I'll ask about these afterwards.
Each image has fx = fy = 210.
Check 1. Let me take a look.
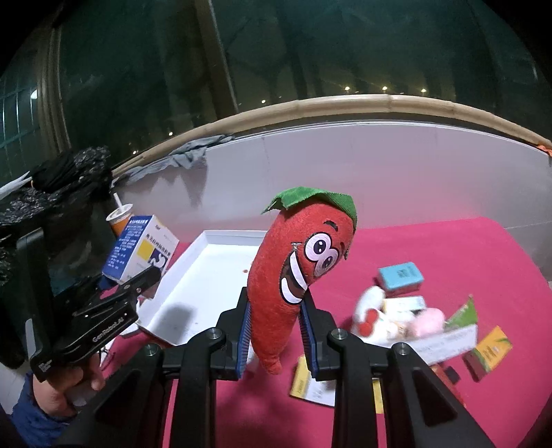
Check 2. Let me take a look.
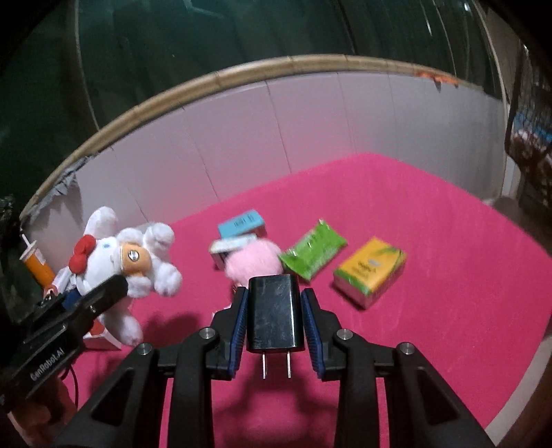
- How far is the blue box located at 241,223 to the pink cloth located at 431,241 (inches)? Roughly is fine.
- It comes to 12 in.
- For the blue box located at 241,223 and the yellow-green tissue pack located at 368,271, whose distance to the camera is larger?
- That's the blue box.
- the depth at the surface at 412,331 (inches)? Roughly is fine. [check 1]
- About 8 in.
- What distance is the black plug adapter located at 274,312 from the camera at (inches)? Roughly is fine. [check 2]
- Roughly 4 in.
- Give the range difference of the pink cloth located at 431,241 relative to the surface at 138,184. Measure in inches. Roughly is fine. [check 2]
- Around -7 in, I think.
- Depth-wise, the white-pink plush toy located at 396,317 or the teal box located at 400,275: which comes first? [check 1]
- The white-pink plush toy is nearer the lens.
